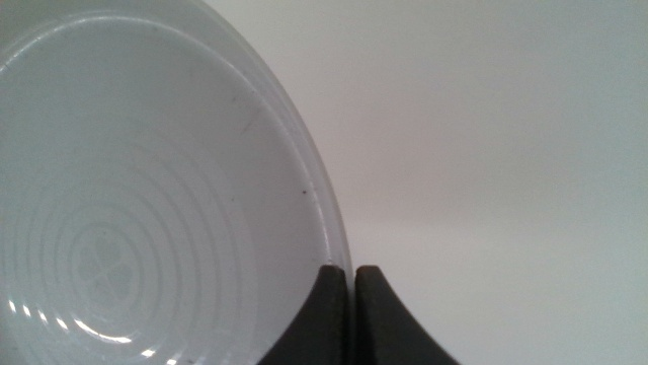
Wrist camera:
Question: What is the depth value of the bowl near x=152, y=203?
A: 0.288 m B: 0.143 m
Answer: B

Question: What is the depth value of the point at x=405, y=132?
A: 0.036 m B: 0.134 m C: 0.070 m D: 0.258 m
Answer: D

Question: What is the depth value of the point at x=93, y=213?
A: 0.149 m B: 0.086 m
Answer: A

